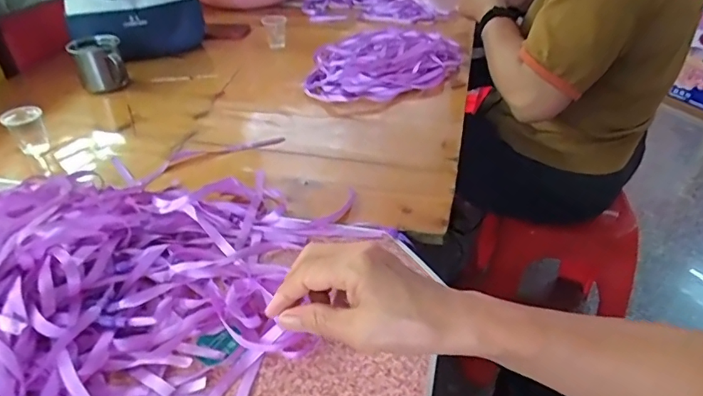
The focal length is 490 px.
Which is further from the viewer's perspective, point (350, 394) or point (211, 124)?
point (211, 124)

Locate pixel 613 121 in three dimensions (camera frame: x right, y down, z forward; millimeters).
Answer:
(418, -121, 788)

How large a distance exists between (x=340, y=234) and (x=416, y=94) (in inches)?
14.78

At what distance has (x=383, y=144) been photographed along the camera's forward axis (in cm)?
68.1

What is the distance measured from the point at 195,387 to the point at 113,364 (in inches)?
2.92

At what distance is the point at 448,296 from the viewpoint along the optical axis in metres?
0.338

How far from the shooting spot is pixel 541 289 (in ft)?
4.471

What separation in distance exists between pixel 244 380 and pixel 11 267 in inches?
8.85

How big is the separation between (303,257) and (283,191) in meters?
0.240

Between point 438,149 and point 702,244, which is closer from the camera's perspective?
point 438,149

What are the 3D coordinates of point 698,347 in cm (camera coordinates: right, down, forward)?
(23.7, 10.2, 33.8)

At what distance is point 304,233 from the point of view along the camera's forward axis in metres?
0.531

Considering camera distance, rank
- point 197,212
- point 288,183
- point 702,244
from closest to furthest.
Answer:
point 197,212
point 288,183
point 702,244

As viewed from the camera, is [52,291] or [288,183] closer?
[52,291]

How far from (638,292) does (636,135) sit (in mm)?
689

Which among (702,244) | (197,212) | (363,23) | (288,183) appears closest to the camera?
(197,212)

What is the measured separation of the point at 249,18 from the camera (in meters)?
1.187

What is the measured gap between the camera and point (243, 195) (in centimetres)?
59.0

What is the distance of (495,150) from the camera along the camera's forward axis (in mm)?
924

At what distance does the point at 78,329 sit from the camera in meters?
0.407

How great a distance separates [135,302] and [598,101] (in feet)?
2.292

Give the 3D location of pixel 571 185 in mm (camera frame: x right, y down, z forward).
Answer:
(392, -22, 882)

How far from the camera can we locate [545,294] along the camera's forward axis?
138.5cm
